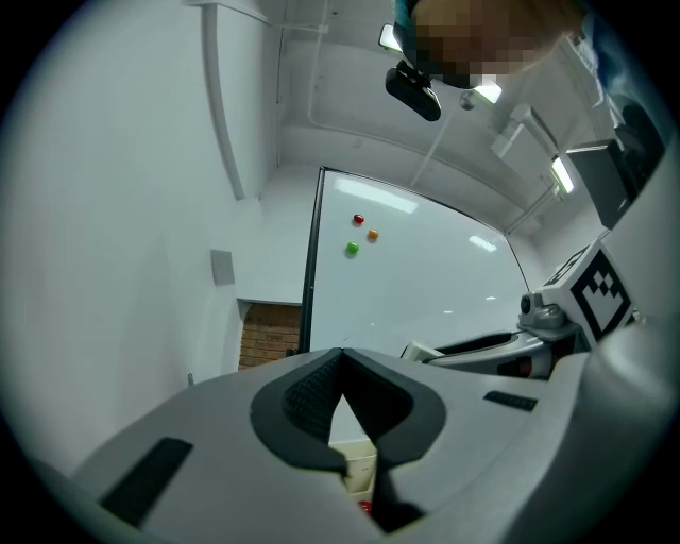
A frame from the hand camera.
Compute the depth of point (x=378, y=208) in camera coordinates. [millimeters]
Its depth is about 467 mm.
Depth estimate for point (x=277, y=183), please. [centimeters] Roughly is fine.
142 cm from the camera.
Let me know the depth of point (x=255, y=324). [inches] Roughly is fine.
Approximately 38 in.
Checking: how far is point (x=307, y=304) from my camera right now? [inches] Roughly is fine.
Depth: 11 in.
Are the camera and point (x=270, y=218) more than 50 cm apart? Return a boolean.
True
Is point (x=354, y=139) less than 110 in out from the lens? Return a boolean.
True
